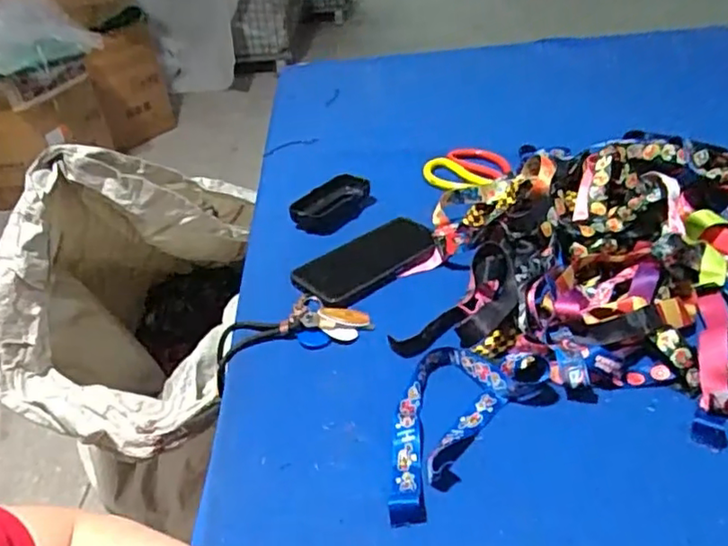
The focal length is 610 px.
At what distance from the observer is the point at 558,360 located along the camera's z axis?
1.606 feet

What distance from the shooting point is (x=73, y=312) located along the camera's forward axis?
41.88 inches

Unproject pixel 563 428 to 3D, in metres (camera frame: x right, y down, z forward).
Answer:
(0.150, 0.117, 0.463)

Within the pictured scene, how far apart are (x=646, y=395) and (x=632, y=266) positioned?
143 mm

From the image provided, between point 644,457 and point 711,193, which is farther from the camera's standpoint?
point 711,193

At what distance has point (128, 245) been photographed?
1.118 m

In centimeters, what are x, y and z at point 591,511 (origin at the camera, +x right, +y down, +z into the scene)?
(15.2, 15.9, 41.1)

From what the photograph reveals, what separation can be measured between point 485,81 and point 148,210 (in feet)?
2.693

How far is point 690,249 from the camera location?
57.0 cm

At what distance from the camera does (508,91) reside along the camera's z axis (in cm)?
140.4

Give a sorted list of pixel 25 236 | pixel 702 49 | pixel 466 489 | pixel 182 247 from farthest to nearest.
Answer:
pixel 702 49, pixel 182 247, pixel 25 236, pixel 466 489

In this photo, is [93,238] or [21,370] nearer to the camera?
[21,370]

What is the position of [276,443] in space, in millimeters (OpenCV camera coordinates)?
(-67, 129, 469)

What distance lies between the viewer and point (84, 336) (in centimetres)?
109.7

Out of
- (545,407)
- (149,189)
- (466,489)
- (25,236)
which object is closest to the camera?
(466,489)

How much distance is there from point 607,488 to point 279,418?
9.64 inches

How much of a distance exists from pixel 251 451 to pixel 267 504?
2.03 inches

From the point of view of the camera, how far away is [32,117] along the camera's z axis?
2.253 meters

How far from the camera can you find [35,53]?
2016 mm

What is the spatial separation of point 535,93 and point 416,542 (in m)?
1.184

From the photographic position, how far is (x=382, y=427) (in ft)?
1.525

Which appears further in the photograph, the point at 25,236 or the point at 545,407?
the point at 25,236

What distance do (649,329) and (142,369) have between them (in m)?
0.956
